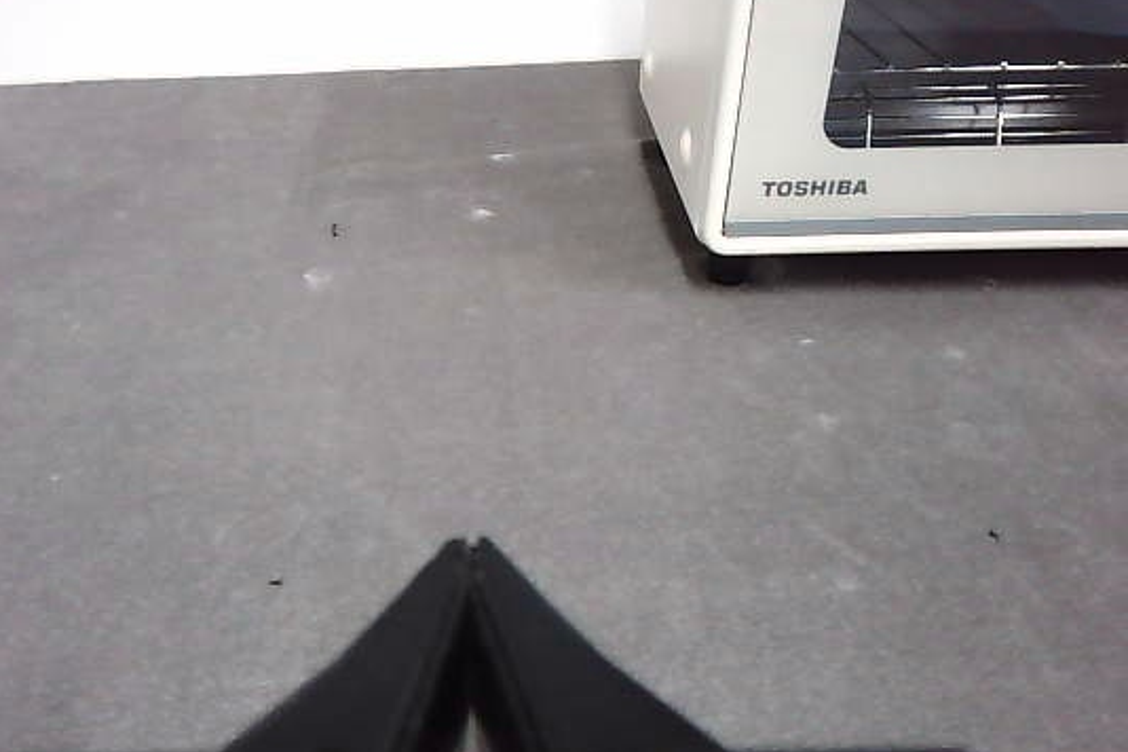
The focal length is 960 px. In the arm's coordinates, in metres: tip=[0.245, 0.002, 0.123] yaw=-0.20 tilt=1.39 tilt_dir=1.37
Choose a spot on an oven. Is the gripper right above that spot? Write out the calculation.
Oven: pixel (788, 58)
Spot straight below the gripper: below the image
Error right in the image ≈ 0.117 m
Error up in the image ≈ 0.272 m
Image right, in the arm's axes = (cos(yaw), sin(yaw)) = (cos(-0.20), sin(-0.20)) = (0.980, -0.199)
Image up, in the arm's axes = (-sin(yaw), cos(yaw)) = (0.199, 0.980)
Move = error right × image right + error up × image up = 0.117 × (0.980, -0.199) + 0.272 × (0.199, 0.980) = (0.169, 0.243) m
New position = tip + move = (0.245, 0.002) + (0.169, 0.243) = (0.414, 0.245) m
Length of the move = √(0.169² + 0.243²) = 0.296 m
Lined up (within 0.02 m)? 0.296 ≥ 0.02, so no
